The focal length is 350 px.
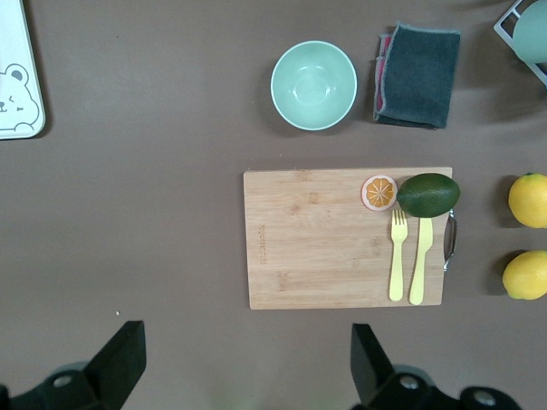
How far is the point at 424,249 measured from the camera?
0.569 metres

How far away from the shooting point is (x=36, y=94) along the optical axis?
1.781 feet

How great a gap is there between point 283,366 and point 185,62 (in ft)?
1.791

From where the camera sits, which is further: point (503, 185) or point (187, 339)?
point (187, 339)

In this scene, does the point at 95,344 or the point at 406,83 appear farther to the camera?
the point at 95,344

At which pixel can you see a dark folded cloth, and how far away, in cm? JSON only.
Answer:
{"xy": [418, 74], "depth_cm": 51.0}

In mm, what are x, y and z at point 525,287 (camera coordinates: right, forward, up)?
(395, 542, -129)

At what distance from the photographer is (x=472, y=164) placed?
1.823 feet

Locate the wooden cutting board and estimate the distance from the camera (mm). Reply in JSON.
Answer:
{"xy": [318, 240], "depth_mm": 572}

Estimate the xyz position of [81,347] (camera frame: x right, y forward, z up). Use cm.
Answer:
(-35.1, 63.8, -26.1)

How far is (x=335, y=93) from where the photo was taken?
51.8 cm

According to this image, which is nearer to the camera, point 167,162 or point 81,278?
point 167,162

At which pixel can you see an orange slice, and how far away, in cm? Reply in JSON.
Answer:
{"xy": [379, 192], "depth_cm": 54.9}

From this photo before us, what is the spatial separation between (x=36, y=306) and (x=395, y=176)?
25.91 inches

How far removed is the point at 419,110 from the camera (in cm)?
51.8

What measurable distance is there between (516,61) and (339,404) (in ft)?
2.147

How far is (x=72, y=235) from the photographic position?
0.595 meters

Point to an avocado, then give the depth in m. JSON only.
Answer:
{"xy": [428, 195], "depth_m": 0.494}

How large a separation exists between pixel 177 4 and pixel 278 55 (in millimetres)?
168

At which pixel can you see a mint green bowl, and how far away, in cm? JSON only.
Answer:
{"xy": [312, 85], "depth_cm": 52.4}

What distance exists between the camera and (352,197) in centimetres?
55.6

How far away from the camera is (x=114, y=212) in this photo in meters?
0.586
